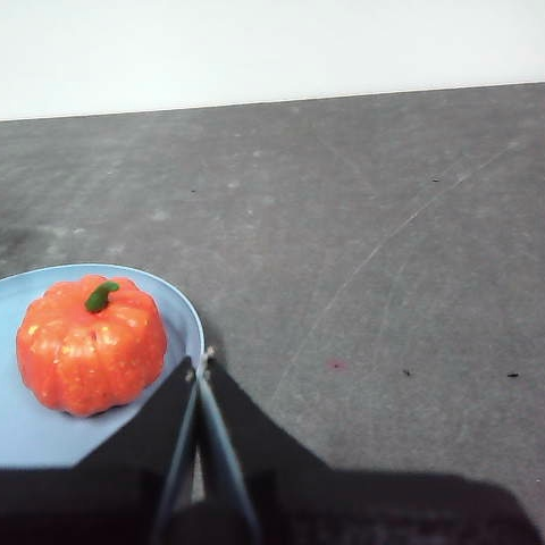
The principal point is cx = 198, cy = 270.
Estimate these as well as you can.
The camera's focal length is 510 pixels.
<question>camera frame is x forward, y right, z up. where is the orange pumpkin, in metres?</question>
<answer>(0.259, -0.054, -0.034)</answer>
